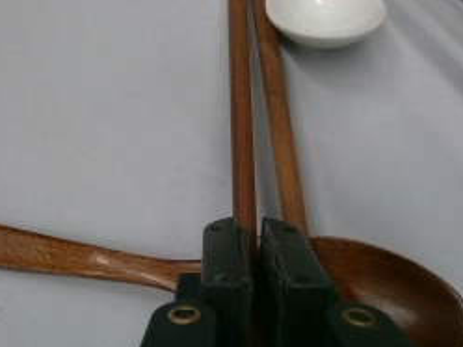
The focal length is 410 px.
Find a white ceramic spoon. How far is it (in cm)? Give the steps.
Position in the image: (324, 19)
Edges: (272, 23), (382, 23)
Span in pixels = 382 − 272 = 110 px
Real span ≈ 3.7 cm
Distance = focal length × real span / span in pixels = 410 × 3.7 / 110 = 13.8 cm
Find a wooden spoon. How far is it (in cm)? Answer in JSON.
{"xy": [2, 245], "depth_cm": 12.9}
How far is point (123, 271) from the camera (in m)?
0.124
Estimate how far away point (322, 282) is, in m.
0.071
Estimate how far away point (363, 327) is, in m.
0.064
